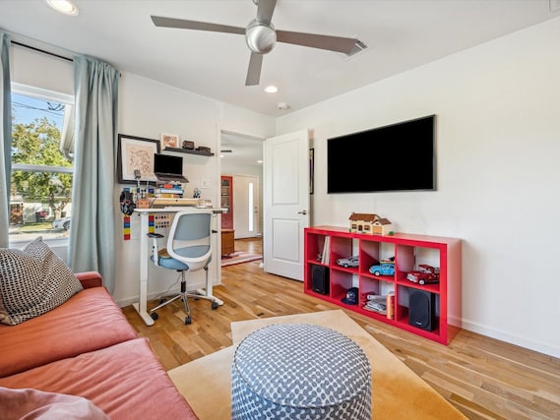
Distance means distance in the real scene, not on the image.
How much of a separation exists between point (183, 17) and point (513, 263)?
3082mm

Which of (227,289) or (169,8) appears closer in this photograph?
(169,8)

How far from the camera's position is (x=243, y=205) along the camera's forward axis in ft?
26.1

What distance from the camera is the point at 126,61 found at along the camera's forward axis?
7.96 ft

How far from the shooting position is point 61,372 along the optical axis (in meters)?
0.93

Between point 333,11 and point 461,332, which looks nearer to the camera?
point 333,11

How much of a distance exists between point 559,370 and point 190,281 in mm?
3217

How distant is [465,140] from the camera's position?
2281mm

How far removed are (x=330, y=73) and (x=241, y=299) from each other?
2568 millimetres

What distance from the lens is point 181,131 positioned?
9.89 ft

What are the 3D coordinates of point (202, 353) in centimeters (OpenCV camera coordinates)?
(-55, 101, 181)

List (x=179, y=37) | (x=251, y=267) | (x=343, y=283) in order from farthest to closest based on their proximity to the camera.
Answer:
(x=251, y=267)
(x=343, y=283)
(x=179, y=37)

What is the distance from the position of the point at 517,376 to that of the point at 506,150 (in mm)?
1600

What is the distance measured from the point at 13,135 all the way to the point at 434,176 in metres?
3.68

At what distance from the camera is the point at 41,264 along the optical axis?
57.5 inches

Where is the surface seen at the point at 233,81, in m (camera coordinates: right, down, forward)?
(-0.50, -1.39, 2.79)

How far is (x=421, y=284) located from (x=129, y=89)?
3.33 meters

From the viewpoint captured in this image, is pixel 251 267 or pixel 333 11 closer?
pixel 333 11

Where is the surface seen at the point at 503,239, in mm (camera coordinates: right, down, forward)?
(1772, 234, 2092)

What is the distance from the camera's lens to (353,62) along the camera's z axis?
2466 mm

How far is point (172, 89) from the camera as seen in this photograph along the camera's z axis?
2.93 metres

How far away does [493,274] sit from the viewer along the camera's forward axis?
214cm

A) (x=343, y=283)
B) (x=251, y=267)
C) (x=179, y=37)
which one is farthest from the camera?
(x=251, y=267)
